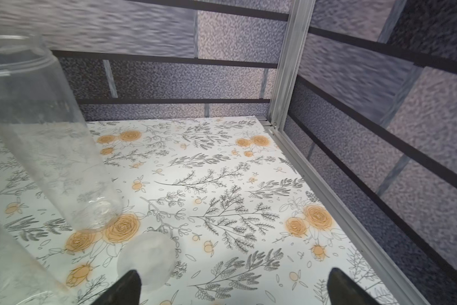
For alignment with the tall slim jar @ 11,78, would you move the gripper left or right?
left
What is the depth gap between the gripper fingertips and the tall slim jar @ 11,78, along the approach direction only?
7.1 cm
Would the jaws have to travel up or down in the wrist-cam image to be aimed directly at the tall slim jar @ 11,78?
up
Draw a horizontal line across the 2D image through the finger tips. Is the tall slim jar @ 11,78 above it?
yes
